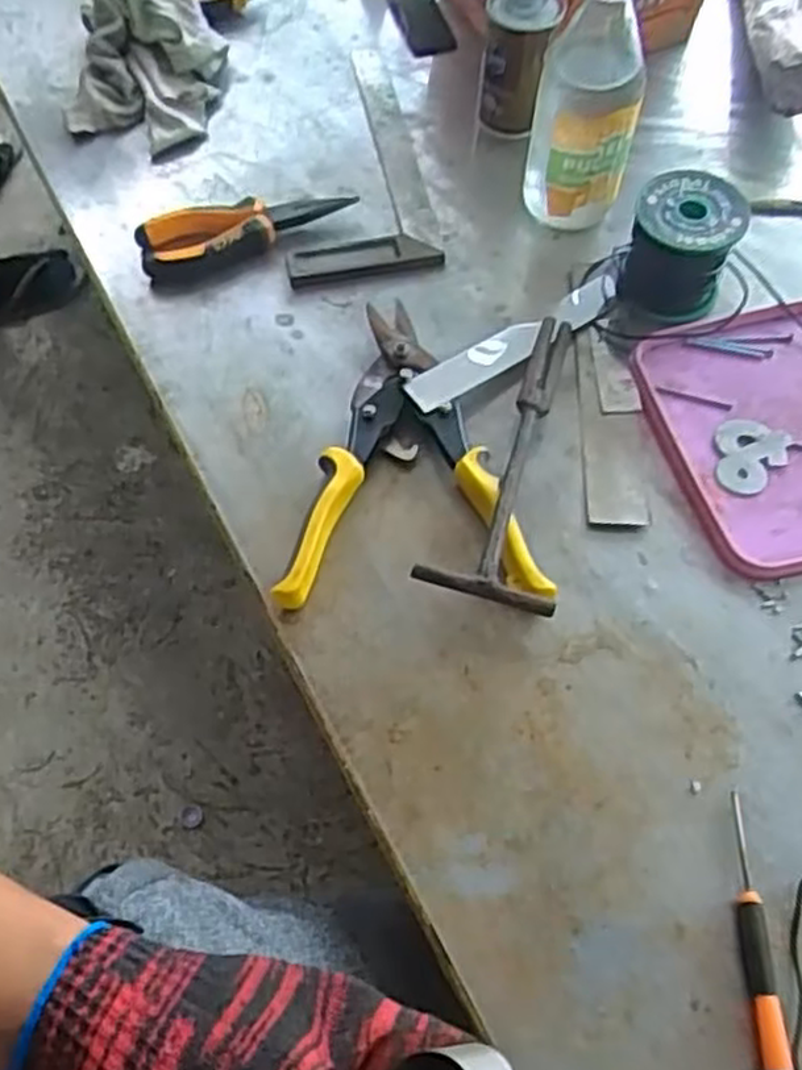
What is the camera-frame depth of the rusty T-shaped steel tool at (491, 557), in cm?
56.1
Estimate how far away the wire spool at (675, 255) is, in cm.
61.2
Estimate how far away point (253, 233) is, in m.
0.657
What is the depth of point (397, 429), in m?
0.560
